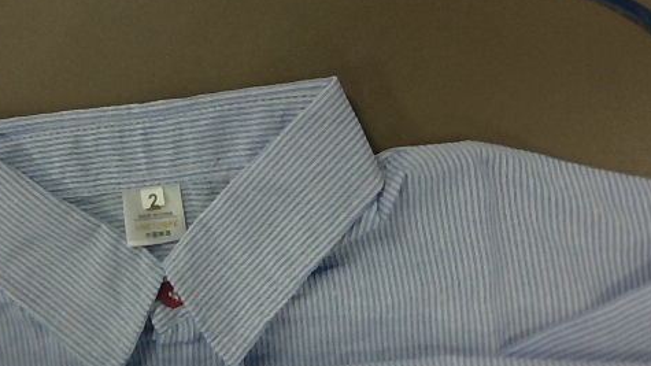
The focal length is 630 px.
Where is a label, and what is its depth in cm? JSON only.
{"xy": [152, 207], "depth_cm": 27.1}
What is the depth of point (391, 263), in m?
0.264
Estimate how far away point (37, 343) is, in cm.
27.4
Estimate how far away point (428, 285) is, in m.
0.263
